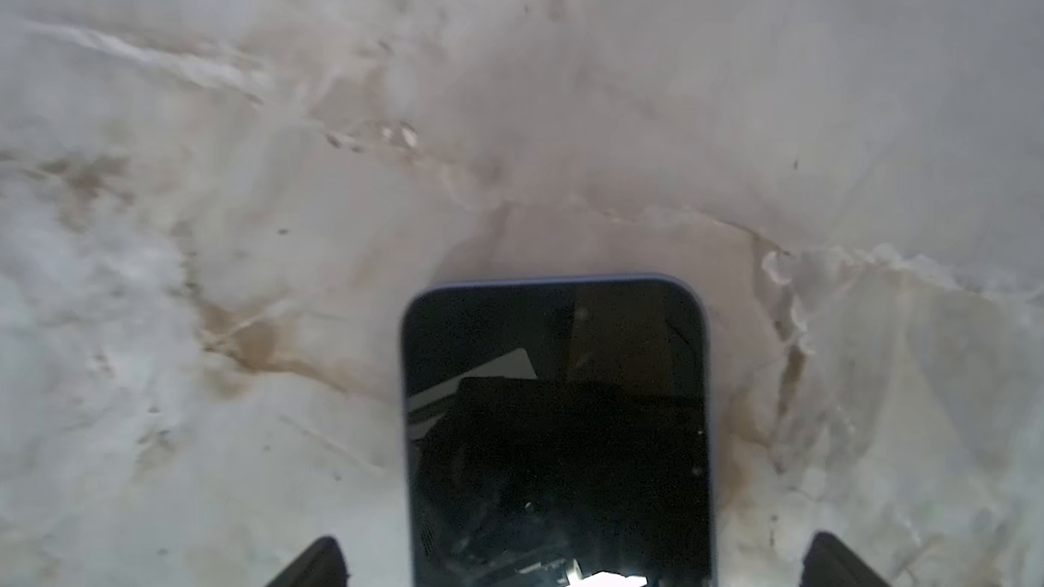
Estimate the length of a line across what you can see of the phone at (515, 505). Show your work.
True span ≈ 7.2 cm
Endpoints: (409, 509), (712, 500)
Span in the image = √((712 − 409)² + (509 − 500)²) = 303 px
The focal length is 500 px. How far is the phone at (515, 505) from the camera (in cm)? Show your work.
Depth = focal length × true span / span in the image = 500 × 7.2 / 303 = 11.9 cm
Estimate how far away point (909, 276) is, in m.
0.120
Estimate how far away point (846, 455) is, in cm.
12.1
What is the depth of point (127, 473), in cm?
13.3
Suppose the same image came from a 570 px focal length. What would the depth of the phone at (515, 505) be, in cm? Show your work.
Depth = focal length × true span / span in the image = 570 × 7.2 / 303 = 13.5 cm
